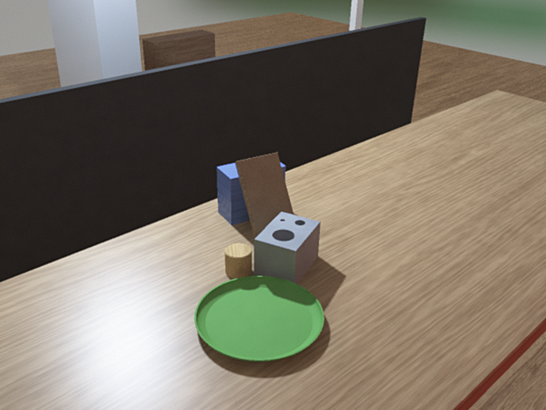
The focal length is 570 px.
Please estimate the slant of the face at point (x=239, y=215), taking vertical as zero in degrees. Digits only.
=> 0
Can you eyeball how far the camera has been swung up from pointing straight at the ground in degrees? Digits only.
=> 61
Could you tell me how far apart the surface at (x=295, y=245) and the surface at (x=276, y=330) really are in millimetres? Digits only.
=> 124
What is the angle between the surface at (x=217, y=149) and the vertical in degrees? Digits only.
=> 0
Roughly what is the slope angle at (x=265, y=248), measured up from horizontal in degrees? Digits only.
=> 90
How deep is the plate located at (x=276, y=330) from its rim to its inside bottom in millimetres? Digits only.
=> 10
